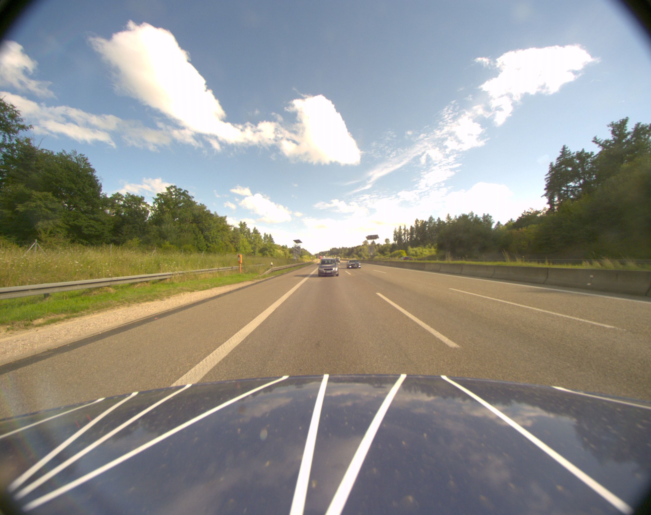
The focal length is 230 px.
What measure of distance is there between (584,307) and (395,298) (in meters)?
5.43

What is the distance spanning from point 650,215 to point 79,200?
63925 mm

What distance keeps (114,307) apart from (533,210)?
89.4 metres

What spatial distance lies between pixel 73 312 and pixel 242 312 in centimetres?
474

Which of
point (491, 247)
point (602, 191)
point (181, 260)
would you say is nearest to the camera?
point (181, 260)

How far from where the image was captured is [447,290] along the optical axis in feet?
34.8

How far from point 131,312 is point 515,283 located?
56.9ft

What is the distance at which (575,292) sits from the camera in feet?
30.4

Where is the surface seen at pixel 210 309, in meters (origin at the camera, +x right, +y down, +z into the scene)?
(-4.16, 1.75, 8.20)

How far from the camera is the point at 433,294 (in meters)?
9.77

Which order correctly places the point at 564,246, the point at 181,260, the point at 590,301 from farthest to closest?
the point at 564,246, the point at 181,260, the point at 590,301

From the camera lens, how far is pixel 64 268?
10931mm

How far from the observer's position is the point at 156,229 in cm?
5723

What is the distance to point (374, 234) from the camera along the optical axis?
57.4 metres

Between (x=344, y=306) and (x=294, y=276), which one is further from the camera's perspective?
(x=294, y=276)

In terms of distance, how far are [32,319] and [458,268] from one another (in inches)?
873

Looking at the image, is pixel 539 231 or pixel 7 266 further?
pixel 539 231

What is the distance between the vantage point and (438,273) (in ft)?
65.8

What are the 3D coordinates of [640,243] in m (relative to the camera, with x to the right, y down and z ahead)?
(35.39, -1.87, 25.77)

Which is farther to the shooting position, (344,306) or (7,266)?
(7,266)

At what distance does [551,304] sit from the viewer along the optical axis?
721 centimetres

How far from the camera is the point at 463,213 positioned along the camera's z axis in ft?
189

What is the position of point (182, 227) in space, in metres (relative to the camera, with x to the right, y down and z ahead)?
(-39.23, -8.92, 62.39)
